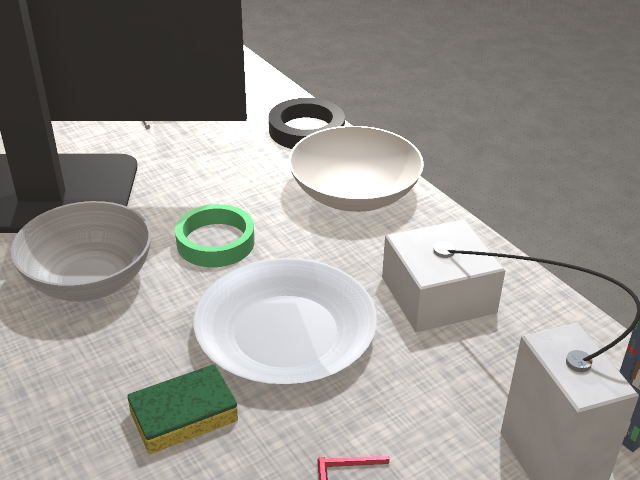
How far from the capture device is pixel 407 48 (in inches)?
117.25

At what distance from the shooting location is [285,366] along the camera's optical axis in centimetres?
88.2

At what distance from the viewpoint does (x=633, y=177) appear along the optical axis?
2.358 metres

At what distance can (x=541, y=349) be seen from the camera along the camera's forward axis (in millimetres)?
726

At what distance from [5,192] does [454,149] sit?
5.178 ft

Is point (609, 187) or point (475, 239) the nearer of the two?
point (475, 239)

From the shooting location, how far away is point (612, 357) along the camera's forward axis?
2.962 feet

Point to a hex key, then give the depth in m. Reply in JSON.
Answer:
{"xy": [347, 462], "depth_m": 0.786}

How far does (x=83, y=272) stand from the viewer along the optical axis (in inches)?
39.20

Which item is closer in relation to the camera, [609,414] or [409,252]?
[609,414]

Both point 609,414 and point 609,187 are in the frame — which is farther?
point 609,187

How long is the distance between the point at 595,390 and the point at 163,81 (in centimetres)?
61.1

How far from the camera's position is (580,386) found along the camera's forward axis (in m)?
0.694

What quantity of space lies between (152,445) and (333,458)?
0.547 feet

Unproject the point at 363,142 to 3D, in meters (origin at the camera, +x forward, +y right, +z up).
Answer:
(1.177, 0.060, 0.133)

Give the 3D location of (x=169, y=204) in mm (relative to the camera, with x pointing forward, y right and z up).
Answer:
(1111, -194, 46)

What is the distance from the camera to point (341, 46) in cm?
298.5

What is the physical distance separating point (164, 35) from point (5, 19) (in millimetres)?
173
